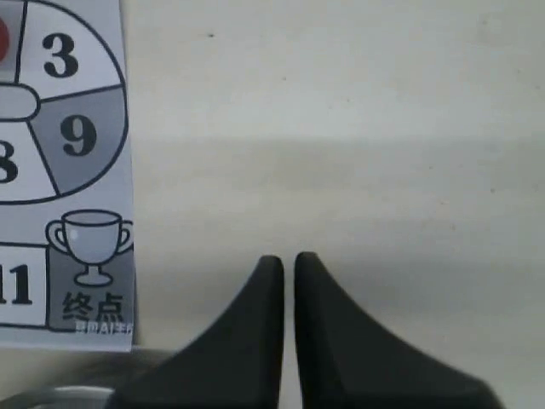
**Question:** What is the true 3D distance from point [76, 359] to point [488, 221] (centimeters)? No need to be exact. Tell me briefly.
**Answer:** roughly 24 centimetres

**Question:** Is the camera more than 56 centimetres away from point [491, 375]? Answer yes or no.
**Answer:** No.

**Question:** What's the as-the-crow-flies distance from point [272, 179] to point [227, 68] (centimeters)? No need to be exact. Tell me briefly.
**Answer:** ~6 centimetres

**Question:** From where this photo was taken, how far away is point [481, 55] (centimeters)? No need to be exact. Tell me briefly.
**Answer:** Approximately 21 centimetres.

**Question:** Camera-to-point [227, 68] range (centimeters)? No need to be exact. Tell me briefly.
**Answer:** 22 centimetres.

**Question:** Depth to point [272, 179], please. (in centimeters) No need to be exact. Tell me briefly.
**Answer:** Roughly 22 centimetres.

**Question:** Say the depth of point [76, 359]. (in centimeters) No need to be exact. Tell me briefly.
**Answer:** I'd say 24 centimetres.

